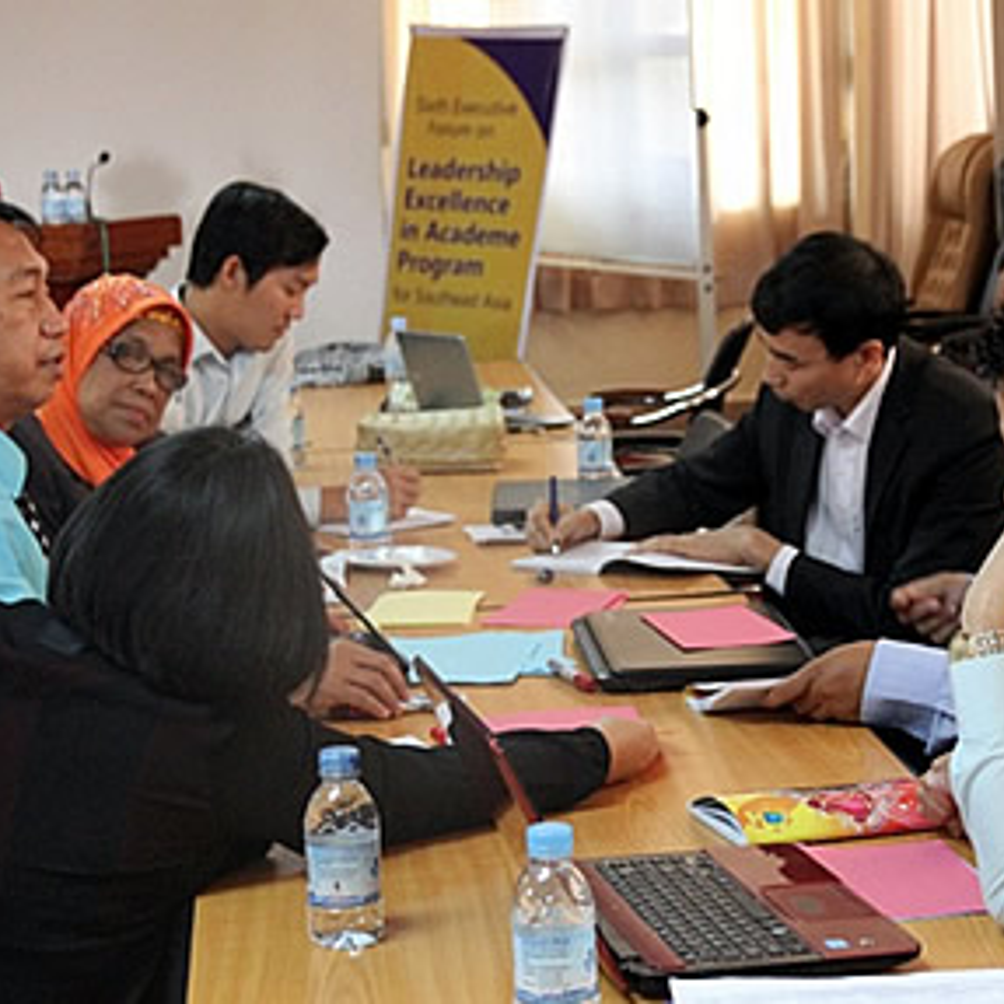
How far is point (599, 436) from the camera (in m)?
4.734
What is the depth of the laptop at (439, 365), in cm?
529.7
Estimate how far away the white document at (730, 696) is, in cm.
272.9
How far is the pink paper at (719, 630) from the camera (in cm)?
312.9
